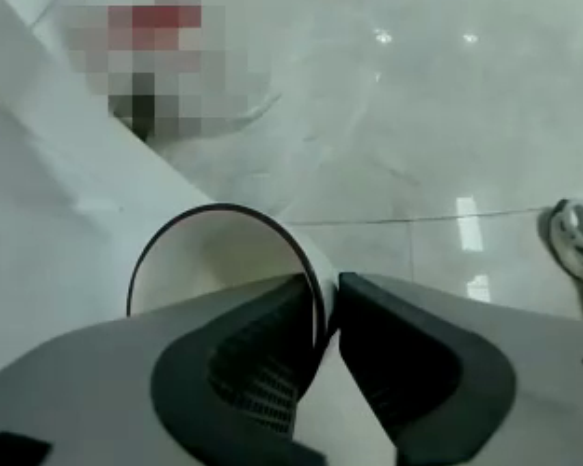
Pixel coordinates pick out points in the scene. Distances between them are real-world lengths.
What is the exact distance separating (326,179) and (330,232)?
81 mm

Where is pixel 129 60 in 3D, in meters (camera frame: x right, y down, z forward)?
(-0.254, -0.239, 0.342)

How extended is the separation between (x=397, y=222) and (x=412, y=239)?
31 mm

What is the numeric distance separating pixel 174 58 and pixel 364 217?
0.359 meters

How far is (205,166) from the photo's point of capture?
0.482m

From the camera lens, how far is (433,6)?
47.0 cm

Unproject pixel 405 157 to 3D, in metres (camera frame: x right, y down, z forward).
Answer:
(0.176, -0.110, 0.402)

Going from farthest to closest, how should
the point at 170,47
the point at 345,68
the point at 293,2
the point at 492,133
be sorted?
the point at 293,2 > the point at 345,68 > the point at 492,133 > the point at 170,47

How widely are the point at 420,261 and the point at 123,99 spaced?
0.552 meters

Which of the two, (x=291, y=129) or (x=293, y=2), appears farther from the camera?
(x=293, y=2)

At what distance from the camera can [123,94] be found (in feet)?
1.375

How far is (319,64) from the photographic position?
0.485 m

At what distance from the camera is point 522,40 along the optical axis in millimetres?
396

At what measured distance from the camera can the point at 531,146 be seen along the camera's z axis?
35.3 centimetres

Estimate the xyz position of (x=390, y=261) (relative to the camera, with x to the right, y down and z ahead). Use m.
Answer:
(0.130, 0.042, 0.373)

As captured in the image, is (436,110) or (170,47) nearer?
(170,47)

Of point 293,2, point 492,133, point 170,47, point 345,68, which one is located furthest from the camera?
point 293,2

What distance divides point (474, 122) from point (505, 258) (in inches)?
8.98

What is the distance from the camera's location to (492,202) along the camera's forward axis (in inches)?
13.98

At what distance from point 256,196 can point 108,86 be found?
321 millimetres

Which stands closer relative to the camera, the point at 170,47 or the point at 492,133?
the point at 170,47

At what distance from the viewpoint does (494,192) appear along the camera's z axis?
357 mm

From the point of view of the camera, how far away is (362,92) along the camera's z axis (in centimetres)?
44.8
